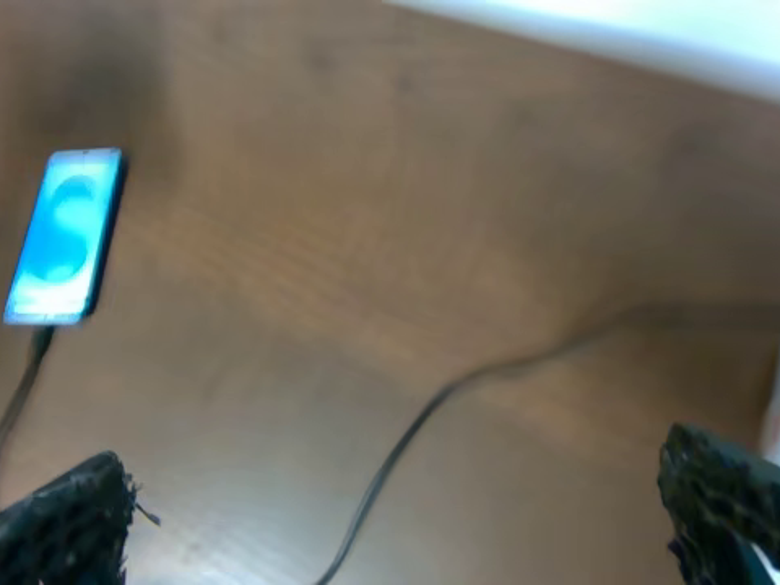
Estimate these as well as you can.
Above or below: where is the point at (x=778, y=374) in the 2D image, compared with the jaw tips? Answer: above
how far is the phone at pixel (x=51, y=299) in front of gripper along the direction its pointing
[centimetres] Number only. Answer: 32
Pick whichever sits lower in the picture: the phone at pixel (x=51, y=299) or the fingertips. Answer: the fingertips
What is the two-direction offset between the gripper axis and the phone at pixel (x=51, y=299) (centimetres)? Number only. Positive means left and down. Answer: (27, 12)
